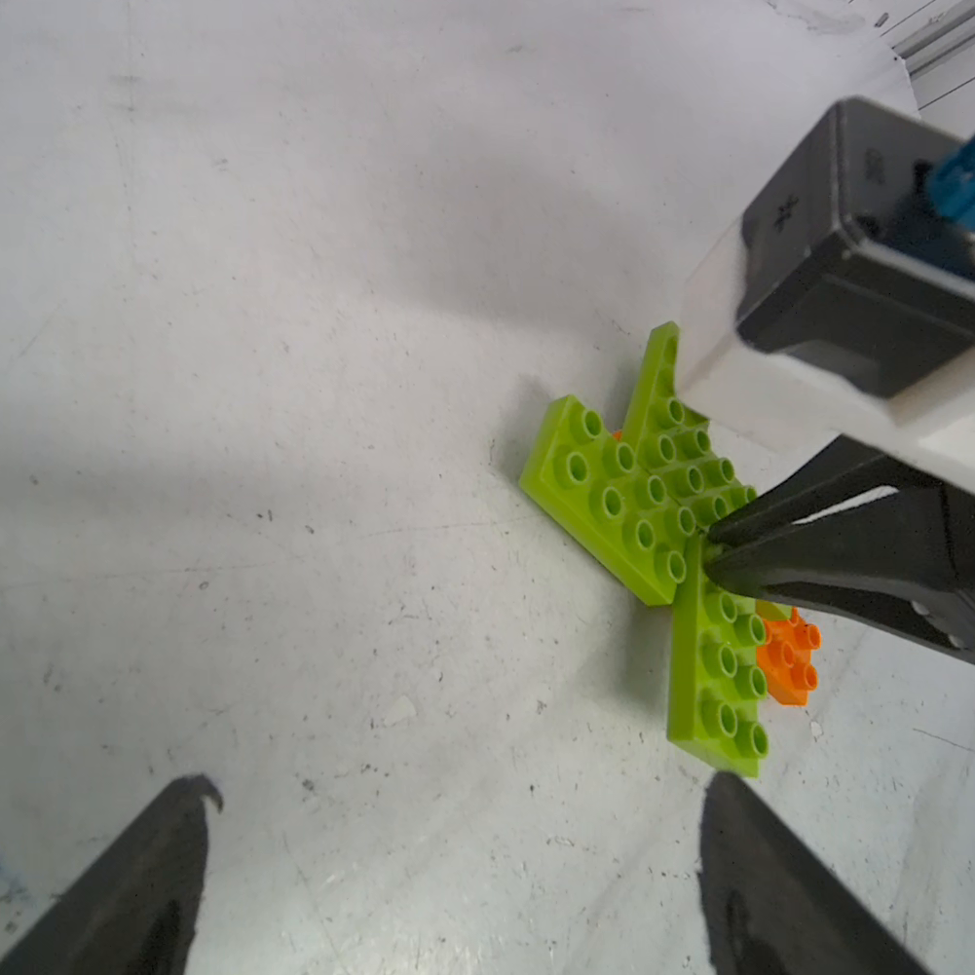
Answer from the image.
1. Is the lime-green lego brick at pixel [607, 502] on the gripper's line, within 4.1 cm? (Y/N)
N.
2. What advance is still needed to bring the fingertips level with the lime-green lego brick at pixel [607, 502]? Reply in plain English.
Along the tool axis, the lime-green lego brick at pixel [607, 502] sits beyond the tool tip by 10.4 cm.
